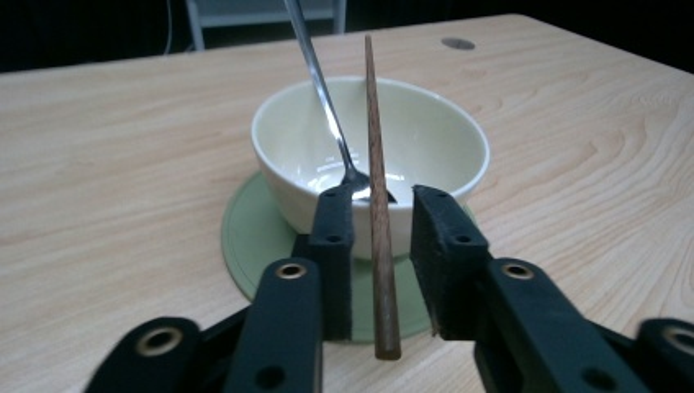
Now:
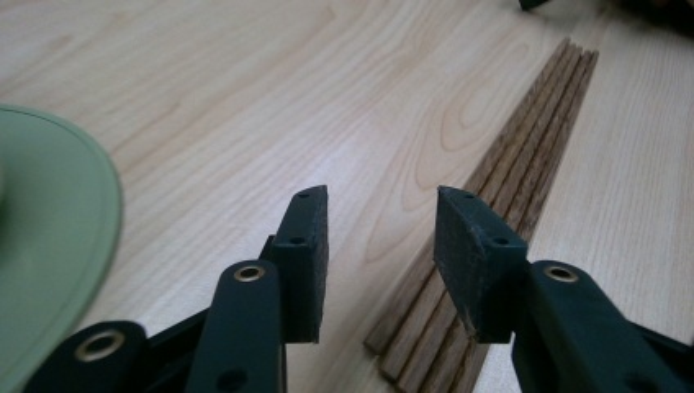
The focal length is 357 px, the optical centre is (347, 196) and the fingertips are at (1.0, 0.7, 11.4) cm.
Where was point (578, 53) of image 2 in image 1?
out of view
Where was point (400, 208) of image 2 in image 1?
[681, 302]
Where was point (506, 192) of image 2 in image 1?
out of view
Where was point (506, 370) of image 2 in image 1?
out of view
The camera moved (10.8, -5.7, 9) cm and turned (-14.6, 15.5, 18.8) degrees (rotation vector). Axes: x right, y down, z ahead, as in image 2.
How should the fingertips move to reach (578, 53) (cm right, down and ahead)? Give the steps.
In image 1: out of view, so can't triangulate
Depth by eye ≈ 24.1 cm
Right of the camera ≈ 15.8 cm
Down from the camera ≈ -9.8 cm
Offset = (right, down, depth) - fingertips = (15.8, -9.8, 24.1) - (1.0, 0.7, 11.4) = (14.8, -10.5, 12.7) cm
Would closing now pinch that exact spot? no
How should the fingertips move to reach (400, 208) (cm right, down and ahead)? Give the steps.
In image 1: (681, 302)
Lens distortion: small
Without the rotation = (681, 302) rotated by (14.6, -15.5, -18.8) degrees = (533, 121)
Shift in x = 533 - 400 = 133 px
Pixels from centre = 533 - 347 = 186 px
Depth = (focal length * move right - pixels from centre * move ahead) / shift = (357 * 10.8 - 186 * 9) / 133 = (3855.6 - 1674) / 133 = 2181.6 / 133 = 16.4 cm
Right of the camera = (x - centre x) * depth / focal length = (400 - 347) * 16.4 / 357 = 2.4 cm
Down from the camera = (y - centre y) * depth / focal length = (208 - 196) * 16.4 / 357 = 0.6 cm
Offset = (right, down, depth) - fingertips = (2.4, 0.6, 16.4) - (1.0, 0.7, 11.4) = (1.4, -0.1, 5.0) cm
Would closing now pinch that exact spot? no
